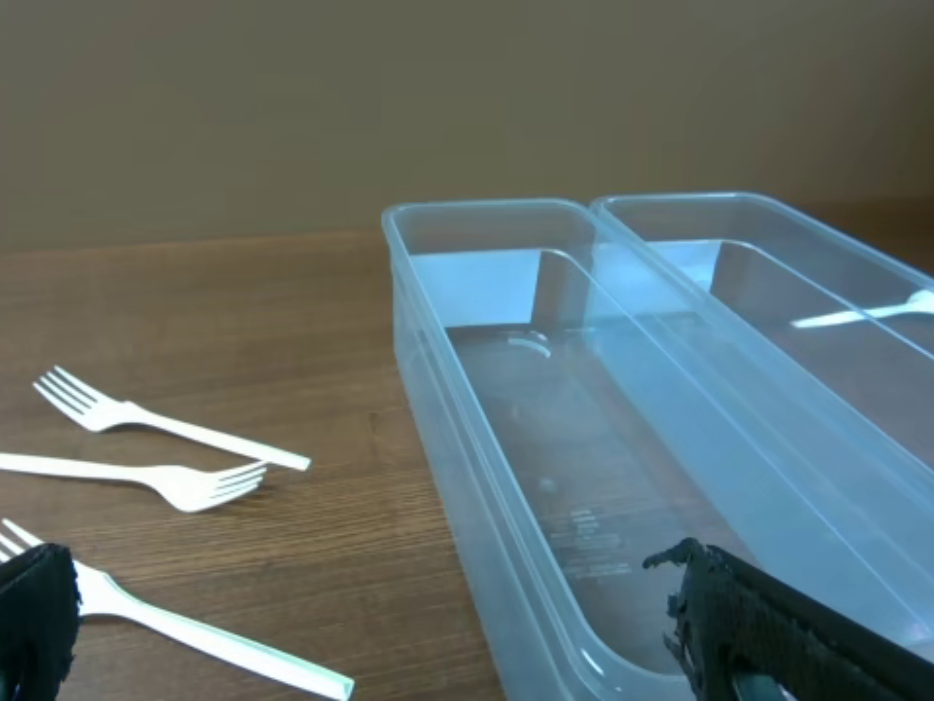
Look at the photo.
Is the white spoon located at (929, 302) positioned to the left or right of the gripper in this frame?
Pretty sure it's right.
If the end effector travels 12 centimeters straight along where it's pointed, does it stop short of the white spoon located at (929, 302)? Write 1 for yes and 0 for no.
1
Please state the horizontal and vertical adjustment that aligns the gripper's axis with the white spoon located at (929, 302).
Move 27.7 centimeters to the right and 4.5 centimeters down.
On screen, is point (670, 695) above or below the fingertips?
In the picture, point (670, 695) is below the fingertips.
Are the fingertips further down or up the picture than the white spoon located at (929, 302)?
In the picture, the fingertips appear further down.
